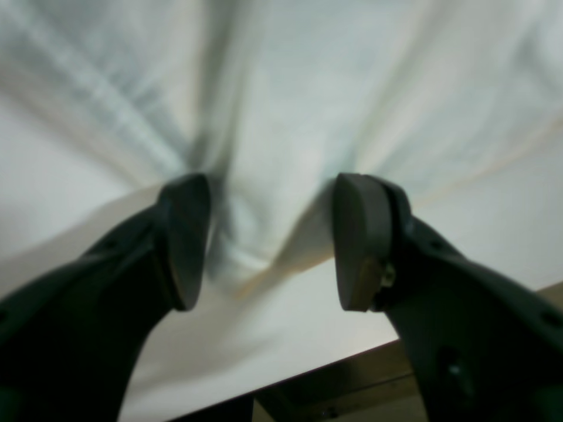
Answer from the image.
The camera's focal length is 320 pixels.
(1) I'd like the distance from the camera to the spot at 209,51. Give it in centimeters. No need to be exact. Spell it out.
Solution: Eleven centimetres.
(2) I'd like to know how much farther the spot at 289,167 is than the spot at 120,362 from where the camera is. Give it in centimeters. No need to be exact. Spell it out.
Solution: Five centimetres.
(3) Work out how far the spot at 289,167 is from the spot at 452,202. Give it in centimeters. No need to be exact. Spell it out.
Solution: Seven centimetres.
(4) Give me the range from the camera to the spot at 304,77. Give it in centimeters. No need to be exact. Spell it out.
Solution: Eleven centimetres.
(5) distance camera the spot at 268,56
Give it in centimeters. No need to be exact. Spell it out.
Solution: Eleven centimetres.
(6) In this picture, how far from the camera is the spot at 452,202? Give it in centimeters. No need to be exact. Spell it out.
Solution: Thirteen centimetres.
